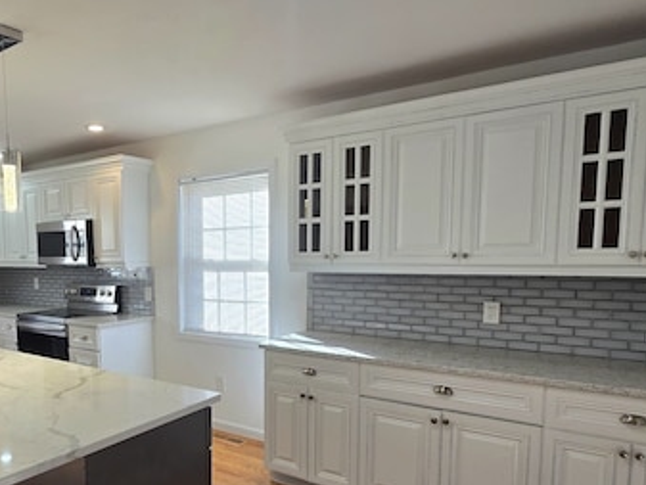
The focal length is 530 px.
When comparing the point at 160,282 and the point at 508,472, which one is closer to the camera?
the point at 508,472

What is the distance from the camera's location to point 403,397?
2.70 metres

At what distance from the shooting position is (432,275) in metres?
3.12

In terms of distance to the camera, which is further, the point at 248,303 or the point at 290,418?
the point at 248,303

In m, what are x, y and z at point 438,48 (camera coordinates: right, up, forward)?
(0.49, 0.88, 2.78)

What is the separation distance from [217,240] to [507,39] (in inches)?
89.8

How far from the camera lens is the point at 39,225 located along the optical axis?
4432 mm

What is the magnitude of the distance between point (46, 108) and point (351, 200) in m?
2.03

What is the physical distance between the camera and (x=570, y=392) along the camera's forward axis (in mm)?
2405

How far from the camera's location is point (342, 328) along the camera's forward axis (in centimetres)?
348

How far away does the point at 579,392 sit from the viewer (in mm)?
2389

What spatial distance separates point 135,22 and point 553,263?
212cm

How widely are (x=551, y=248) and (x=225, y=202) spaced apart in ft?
7.36

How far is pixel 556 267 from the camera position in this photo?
106 inches

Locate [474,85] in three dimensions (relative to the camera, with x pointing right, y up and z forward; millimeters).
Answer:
(752, 803, 3162)

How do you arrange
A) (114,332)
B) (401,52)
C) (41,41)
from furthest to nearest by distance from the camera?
(114,332) → (401,52) → (41,41)

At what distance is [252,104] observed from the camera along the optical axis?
11.4 feet

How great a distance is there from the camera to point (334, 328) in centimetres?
350

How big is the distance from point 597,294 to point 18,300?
512 centimetres

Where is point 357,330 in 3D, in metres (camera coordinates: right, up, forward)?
(0.19, -0.58, 3.43)

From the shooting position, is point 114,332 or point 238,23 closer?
point 238,23

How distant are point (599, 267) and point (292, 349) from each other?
1.47 meters

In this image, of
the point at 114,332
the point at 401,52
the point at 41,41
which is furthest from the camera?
the point at 114,332
